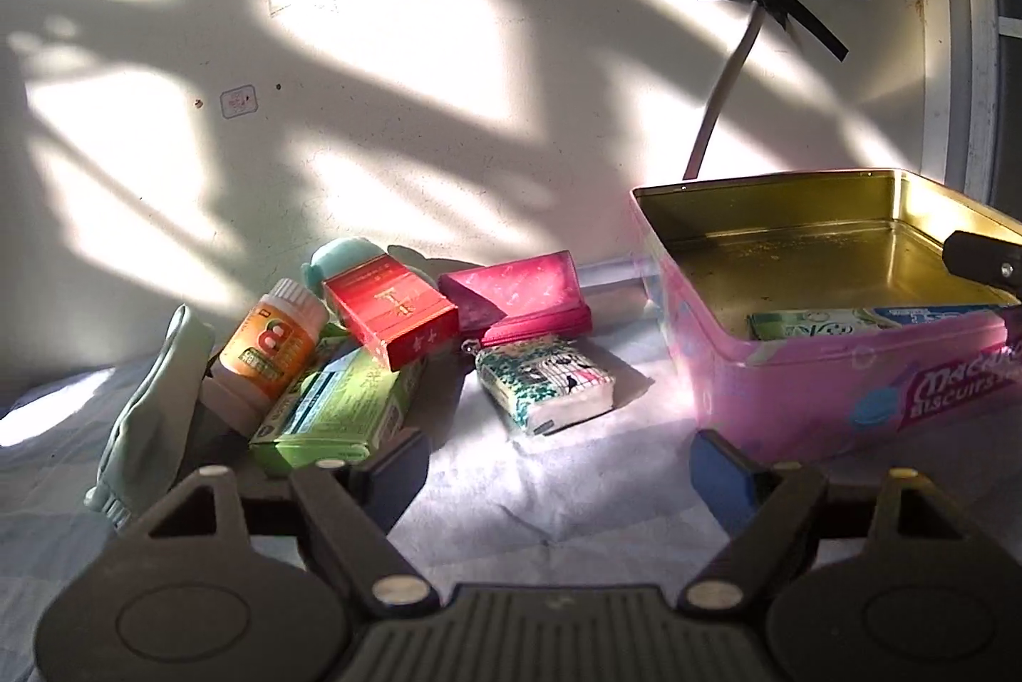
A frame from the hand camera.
Prompt: How broad is the red box at (393, 314)? Round it.
Response: 6 centimetres.

Prompt: Distance of the wrinkled pale blue checked sheet at (596, 501) from the lens? Round it.
Response: 24 centimetres.

Prompt: distance the wrinkled pale blue checked sheet at (596, 501) and the red box at (393, 314)
Round it.
Response: 17 centimetres.

